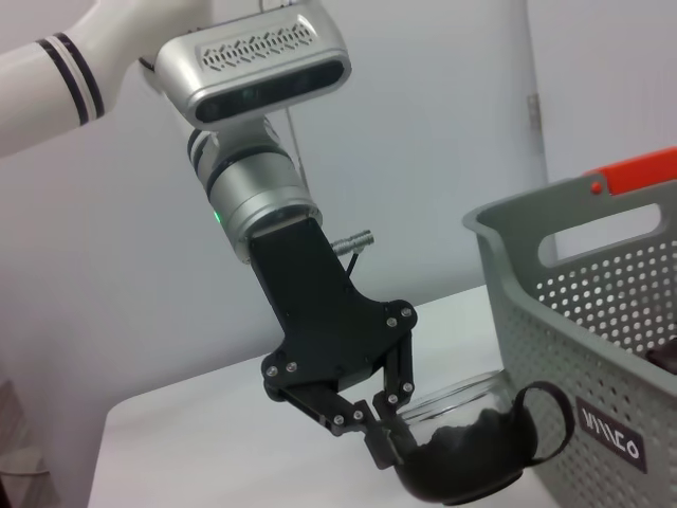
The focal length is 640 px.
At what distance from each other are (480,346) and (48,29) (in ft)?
1.894

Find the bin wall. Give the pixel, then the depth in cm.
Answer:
[592, 350], 32.0 cm

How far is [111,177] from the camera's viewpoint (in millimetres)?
744

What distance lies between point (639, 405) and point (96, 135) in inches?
24.95

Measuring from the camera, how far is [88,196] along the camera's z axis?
74.1 cm

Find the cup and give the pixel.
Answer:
(465,446)

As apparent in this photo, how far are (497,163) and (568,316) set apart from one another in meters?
0.370

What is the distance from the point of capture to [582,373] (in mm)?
346

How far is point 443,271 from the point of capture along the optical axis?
87.2 cm

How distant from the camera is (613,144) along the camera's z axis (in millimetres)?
701

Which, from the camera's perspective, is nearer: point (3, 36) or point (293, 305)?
point (293, 305)

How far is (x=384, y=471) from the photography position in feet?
1.707

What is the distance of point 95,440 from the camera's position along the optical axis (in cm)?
79.6

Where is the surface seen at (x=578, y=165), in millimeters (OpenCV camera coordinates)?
(280, -110, 774)

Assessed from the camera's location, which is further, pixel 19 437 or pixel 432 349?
pixel 19 437

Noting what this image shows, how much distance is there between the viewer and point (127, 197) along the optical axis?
752mm

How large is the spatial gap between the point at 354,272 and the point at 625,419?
546 mm

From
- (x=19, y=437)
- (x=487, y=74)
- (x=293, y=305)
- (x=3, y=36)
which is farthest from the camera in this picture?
(x=19, y=437)

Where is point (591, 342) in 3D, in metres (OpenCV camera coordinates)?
(0.124, 0.043, 0.324)
